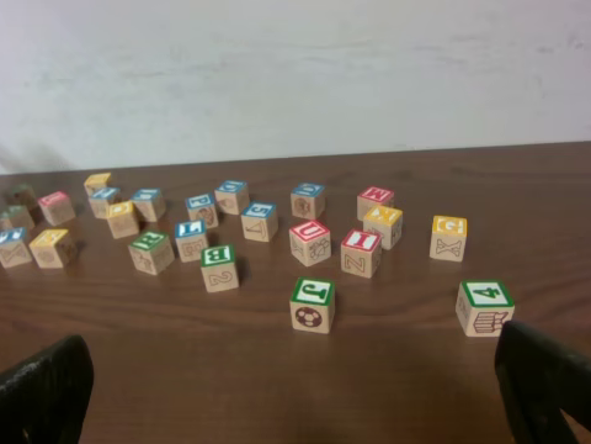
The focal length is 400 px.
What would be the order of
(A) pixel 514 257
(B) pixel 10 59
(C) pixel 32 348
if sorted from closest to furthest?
1. (C) pixel 32 348
2. (A) pixel 514 257
3. (B) pixel 10 59

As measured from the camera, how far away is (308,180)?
1.798ft

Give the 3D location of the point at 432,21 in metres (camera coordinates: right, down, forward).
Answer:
(0.177, -0.258, 0.516)

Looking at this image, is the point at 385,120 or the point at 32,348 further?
the point at 385,120

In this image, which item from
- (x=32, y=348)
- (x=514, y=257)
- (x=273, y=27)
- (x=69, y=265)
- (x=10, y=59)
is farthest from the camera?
(x=10, y=59)

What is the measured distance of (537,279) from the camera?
0.351 metres

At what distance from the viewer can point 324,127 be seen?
59.7 cm

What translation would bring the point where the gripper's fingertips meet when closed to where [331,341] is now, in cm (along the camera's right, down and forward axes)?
(3.1, 5.7, 21.5)

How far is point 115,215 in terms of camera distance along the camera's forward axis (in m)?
0.446

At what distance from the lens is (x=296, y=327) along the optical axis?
12.69 inches

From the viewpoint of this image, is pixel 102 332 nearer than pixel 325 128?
Yes

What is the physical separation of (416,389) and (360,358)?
1.72 inches

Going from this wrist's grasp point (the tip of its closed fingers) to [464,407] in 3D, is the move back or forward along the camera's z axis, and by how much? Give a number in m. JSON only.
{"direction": "forward", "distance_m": 0.161}

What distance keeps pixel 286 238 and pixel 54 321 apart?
234 millimetres

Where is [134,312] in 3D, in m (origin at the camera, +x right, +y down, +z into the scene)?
(-0.144, 0.081, 0.354)

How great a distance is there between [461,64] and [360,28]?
14.6cm

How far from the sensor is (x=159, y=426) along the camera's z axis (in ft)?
0.855

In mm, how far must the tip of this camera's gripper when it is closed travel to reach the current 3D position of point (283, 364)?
213

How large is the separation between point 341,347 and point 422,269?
119 millimetres

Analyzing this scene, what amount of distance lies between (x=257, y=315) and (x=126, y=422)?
0.408ft

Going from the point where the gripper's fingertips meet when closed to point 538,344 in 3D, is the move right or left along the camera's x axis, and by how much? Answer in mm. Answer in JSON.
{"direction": "right", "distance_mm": 52}

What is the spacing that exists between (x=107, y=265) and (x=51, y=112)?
1.108 feet

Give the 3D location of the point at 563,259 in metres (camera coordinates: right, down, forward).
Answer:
(0.245, 0.034, 0.370)

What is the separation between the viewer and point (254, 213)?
42.4 cm

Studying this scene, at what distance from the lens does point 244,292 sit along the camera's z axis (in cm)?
36.5

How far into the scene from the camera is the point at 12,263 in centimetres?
42.6

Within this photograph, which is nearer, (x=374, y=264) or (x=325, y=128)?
(x=374, y=264)
